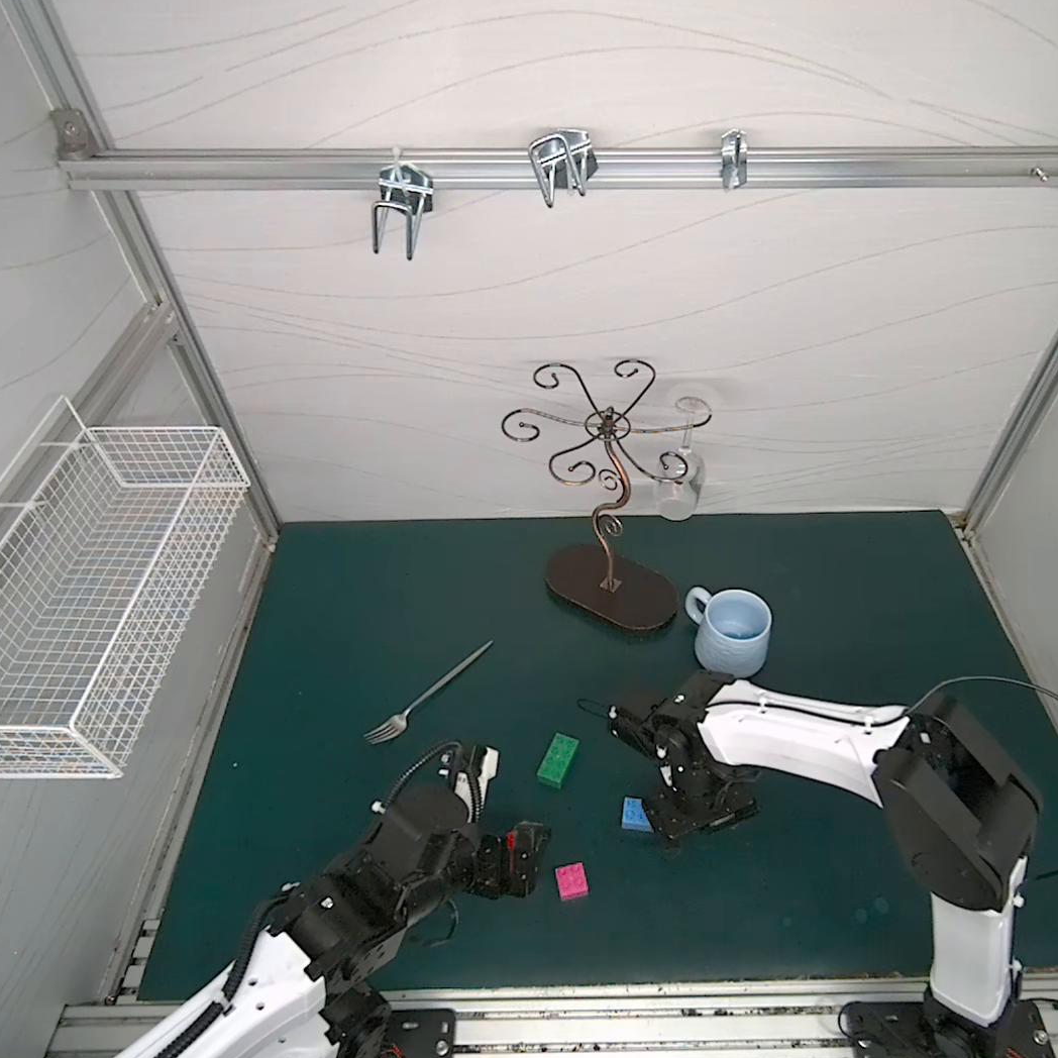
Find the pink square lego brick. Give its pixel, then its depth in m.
(571, 879), 0.849 m
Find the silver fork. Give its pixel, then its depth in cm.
(391, 731), 97.5 cm
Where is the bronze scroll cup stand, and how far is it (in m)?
(599, 587), 1.131 m
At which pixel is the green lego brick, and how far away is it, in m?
(555, 768), 0.943 m
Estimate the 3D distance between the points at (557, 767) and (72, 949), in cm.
55.3
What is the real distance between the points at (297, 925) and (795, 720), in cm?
42.3
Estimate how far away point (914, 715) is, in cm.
53.6
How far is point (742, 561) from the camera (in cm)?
118.9
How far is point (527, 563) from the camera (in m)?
1.167
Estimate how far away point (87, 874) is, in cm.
80.9
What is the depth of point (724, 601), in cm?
102.5
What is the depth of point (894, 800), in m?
0.500
